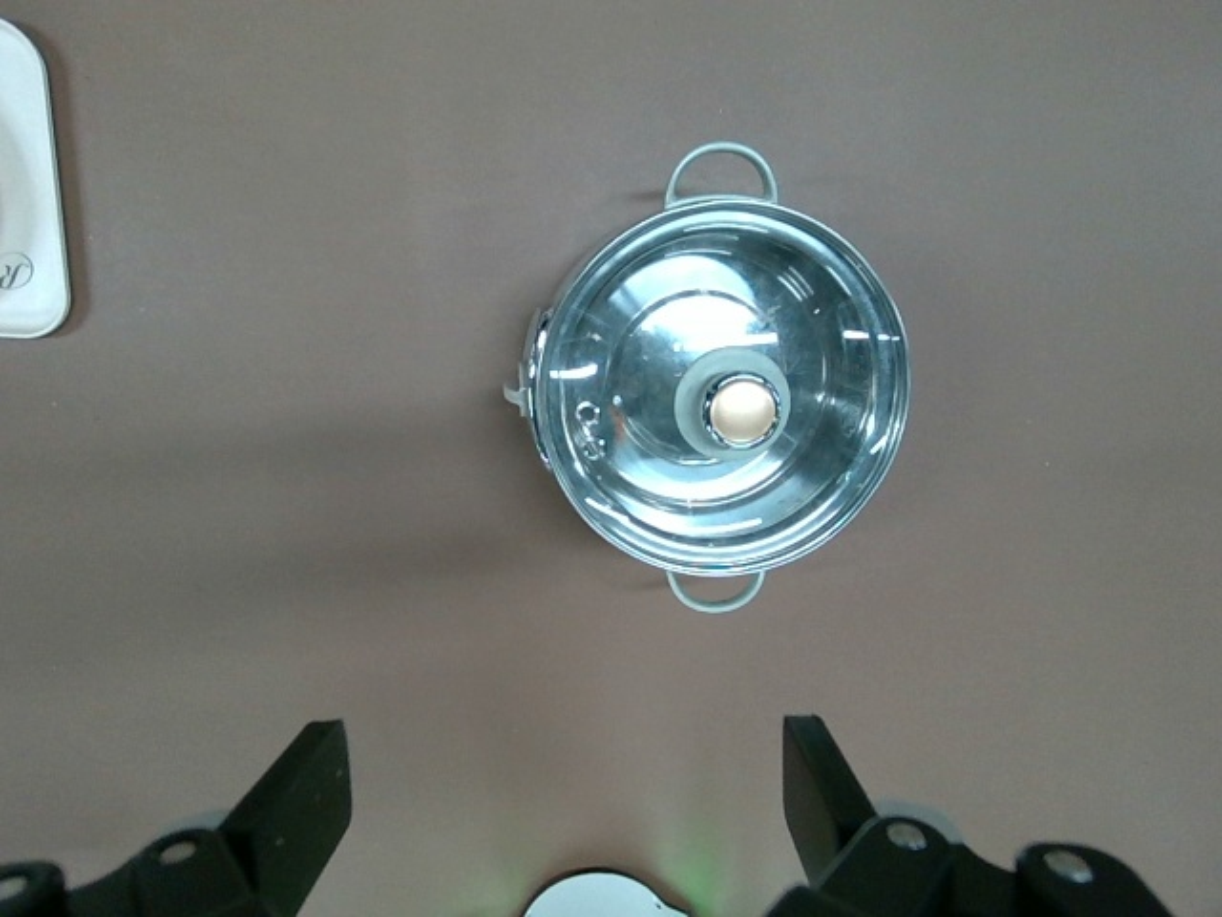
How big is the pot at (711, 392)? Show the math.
Real size ~ 24.4 cm
Edge pixels: (587, 522), (854, 250)
Size in pixels = sqrt((854 - 587)**2 + (522 - 250)**2) = 381 px
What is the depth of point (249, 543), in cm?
60.9
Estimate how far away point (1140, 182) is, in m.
0.588
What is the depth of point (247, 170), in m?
0.547
